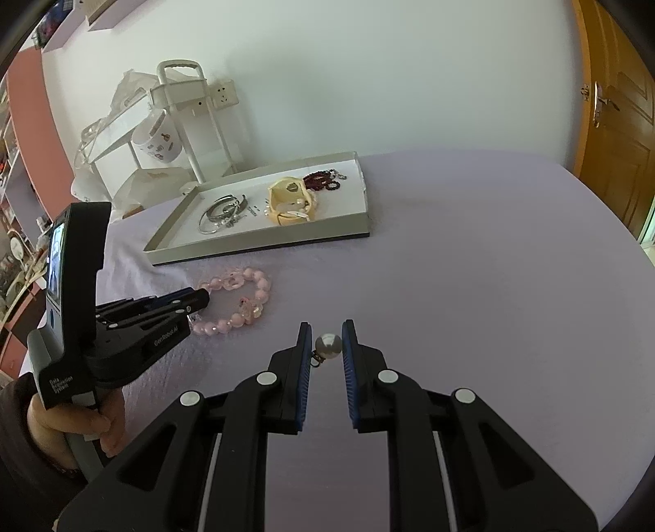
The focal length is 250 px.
The surface at (x=221, y=102) appears at a camera distance of 62.0 cm.
The Euclidean distance from the surface at (x=192, y=269) to the surface at (x=315, y=54) measures 66.6 cm.
The surface at (x=491, y=339) and the surface at (x=314, y=400) sit about 13.2 cm from each other.
The surface at (x=314, y=400) is at a depth of 14.6 cm.
By my estimate, the surface at (x=315, y=54) is 52.4 cm from the camera.
The distance from the surface at (x=204, y=368) to the surface at (x=294, y=359) is 12.9 cm.
From the camera's viewpoint, the closer of the surface at (x=192, y=269) and the surface at (x=491, y=339) is the surface at (x=491, y=339).
The estimated depth of the surface at (x=294, y=359) from the camera is 9.0 cm.
